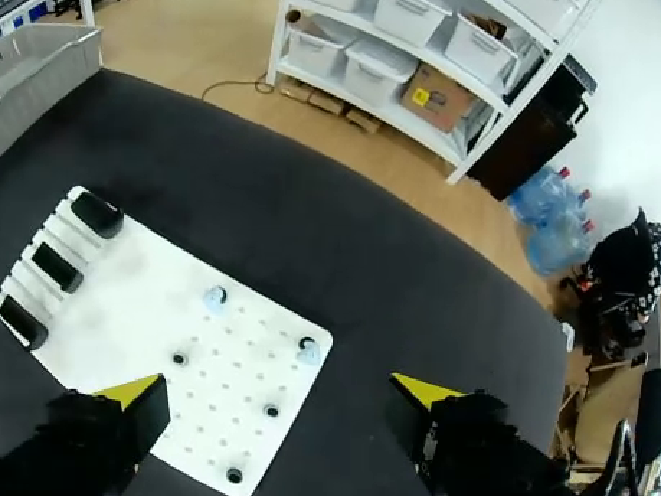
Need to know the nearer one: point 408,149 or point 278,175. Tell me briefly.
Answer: For point 408,149 versus point 278,175, closer to the camera is point 278,175.
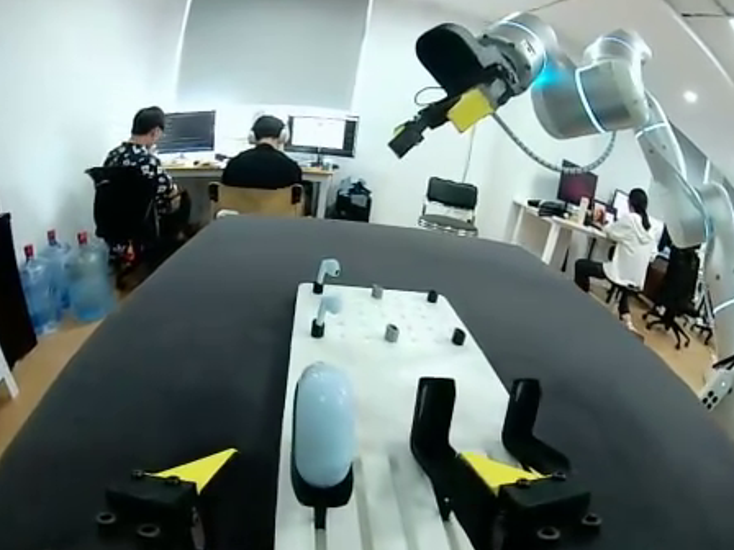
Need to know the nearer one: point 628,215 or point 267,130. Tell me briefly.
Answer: For point 628,215 versus point 267,130, closer to the camera is point 267,130.
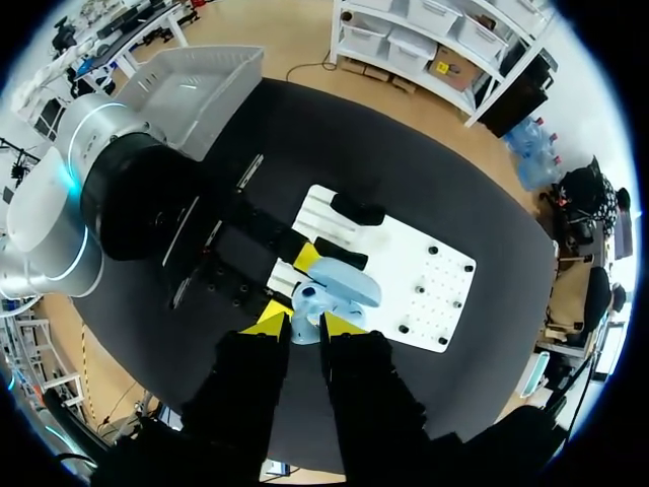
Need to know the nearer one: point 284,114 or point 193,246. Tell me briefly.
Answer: For point 284,114 versus point 193,246, closer to the camera is point 193,246.
